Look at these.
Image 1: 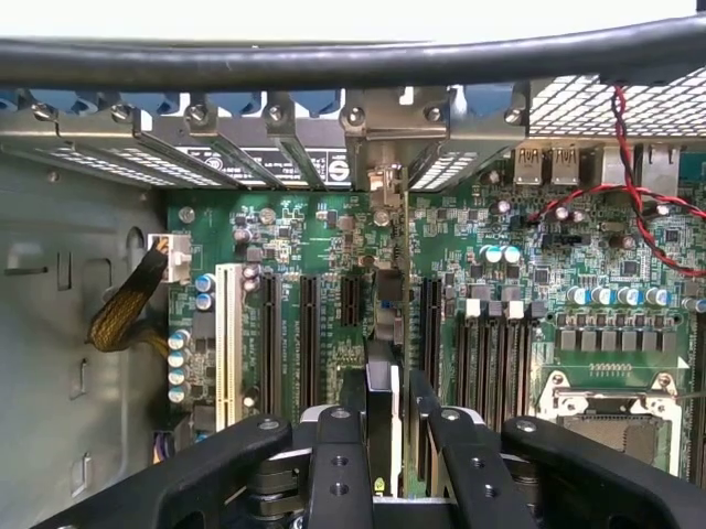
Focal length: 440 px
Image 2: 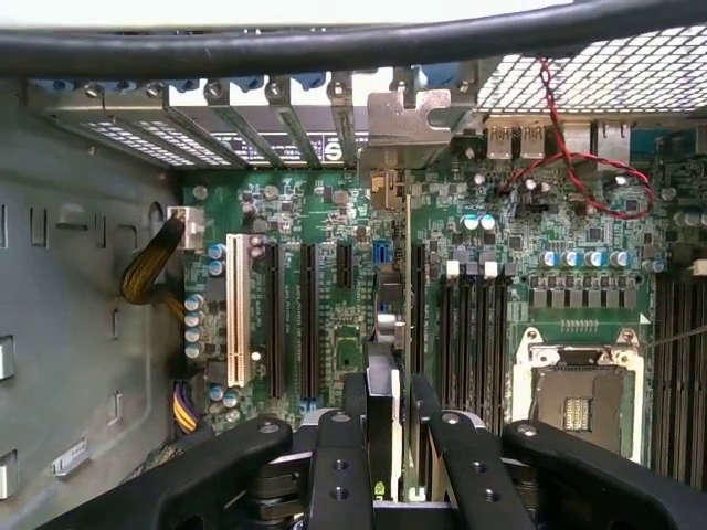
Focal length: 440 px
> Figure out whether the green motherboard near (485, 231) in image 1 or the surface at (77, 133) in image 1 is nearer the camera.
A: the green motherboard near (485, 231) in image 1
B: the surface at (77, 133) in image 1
B
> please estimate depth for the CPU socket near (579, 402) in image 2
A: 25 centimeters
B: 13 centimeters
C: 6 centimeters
A
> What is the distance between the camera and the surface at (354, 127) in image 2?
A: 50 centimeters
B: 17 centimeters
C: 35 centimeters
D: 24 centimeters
B
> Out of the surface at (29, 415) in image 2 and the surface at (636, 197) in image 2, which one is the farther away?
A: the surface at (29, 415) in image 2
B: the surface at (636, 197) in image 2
B
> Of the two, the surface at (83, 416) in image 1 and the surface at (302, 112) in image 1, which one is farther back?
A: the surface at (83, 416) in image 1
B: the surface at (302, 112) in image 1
A
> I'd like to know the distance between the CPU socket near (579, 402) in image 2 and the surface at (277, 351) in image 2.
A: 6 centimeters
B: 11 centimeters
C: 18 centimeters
C
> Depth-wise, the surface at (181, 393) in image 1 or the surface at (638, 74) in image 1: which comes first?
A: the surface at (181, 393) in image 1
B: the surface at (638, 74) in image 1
B
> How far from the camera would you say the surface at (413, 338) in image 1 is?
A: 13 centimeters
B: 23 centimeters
B
